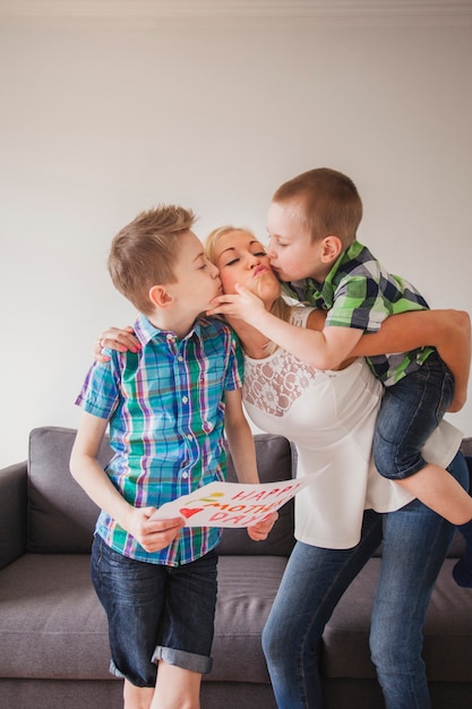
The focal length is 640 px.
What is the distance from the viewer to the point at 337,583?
1521 millimetres

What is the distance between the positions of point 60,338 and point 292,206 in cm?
175

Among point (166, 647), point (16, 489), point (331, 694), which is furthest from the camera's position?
point (16, 489)

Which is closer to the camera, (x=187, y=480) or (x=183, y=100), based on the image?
(x=187, y=480)

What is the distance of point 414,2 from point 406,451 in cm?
224

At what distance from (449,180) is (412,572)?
191 cm

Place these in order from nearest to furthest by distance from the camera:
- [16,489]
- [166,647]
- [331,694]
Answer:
[166,647]
[331,694]
[16,489]

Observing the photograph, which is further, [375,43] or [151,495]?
[375,43]

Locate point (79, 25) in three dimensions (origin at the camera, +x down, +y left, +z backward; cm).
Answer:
(-147, 70, -284)

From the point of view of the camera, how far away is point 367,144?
2.78 metres

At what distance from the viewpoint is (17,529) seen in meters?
2.43

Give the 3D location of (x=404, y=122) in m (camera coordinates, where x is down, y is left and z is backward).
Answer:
(-1.01, -0.74, -2.78)

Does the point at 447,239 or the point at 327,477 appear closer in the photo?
the point at 327,477

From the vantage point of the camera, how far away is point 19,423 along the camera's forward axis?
9.48 ft

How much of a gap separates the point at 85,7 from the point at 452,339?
233 cm

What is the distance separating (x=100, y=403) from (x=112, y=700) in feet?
3.60

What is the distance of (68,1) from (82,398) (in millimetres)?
2218

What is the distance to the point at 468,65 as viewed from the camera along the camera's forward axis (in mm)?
2771

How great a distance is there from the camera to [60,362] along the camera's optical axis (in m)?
2.86

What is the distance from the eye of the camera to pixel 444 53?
9.12 ft

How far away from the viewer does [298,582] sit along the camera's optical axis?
4.92 ft

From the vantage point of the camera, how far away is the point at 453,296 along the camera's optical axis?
2.78 metres

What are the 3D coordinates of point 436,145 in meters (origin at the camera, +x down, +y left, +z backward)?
(-0.91, -0.87, -2.77)
